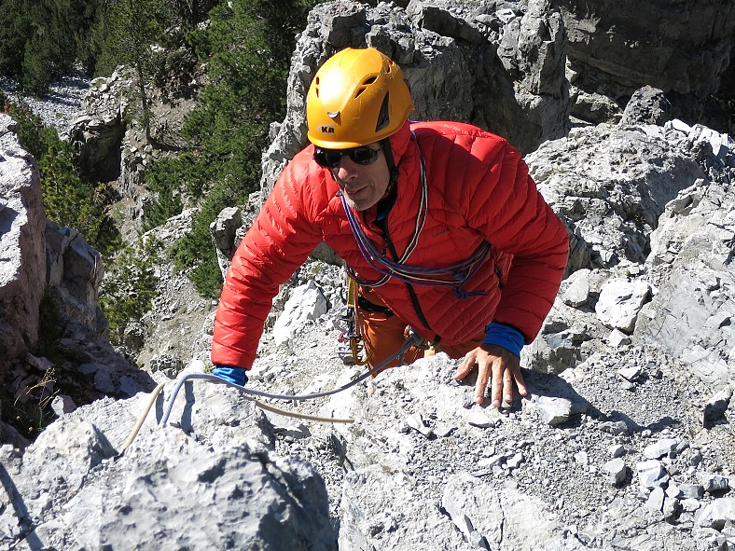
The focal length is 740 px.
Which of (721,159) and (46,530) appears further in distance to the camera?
(721,159)

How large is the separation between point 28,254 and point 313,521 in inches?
226

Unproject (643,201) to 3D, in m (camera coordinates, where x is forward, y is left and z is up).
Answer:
(8.09, -2.98, 0.80)

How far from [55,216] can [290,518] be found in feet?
77.2

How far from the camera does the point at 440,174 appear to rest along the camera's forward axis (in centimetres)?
428

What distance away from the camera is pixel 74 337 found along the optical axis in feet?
24.9

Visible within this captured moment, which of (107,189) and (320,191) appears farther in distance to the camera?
(107,189)

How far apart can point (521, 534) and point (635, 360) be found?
6.38 ft

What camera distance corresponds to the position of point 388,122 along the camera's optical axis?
4.00 meters

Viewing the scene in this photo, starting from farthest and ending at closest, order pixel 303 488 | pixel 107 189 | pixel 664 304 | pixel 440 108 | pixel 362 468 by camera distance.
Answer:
pixel 107 189, pixel 440 108, pixel 664 304, pixel 362 468, pixel 303 488

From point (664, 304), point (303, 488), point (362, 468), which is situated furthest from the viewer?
point (664, 304)

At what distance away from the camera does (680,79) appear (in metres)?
28.0

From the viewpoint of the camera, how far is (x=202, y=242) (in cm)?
2219

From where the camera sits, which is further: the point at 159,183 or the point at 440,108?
the point at 159,183

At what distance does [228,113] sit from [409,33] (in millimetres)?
11026

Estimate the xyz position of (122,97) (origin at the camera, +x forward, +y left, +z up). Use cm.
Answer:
(3558, 1205, 877)

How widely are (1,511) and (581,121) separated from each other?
27359mm

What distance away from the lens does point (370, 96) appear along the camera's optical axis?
3922mm

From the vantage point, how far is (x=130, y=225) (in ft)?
104

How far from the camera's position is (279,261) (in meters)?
4.52

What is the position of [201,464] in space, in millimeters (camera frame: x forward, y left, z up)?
(2404, 543, -620)

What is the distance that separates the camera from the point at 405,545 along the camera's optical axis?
347cm

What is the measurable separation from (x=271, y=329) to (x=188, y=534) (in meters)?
9.10
